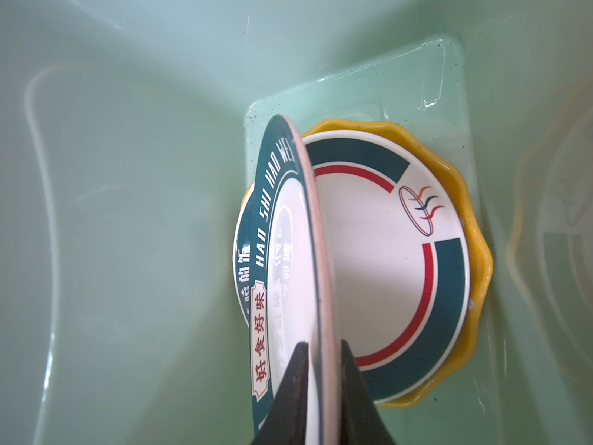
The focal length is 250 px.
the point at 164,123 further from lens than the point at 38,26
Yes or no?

Yes.

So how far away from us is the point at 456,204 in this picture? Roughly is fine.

139 millimetres.

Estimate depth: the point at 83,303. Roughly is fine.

149 millimetres.

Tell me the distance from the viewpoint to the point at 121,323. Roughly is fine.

161 millimetres.

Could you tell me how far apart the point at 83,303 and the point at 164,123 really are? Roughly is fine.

120 millimetres.

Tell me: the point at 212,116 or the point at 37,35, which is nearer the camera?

The point at 37,35.

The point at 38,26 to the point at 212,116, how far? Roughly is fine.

106 millimetres.

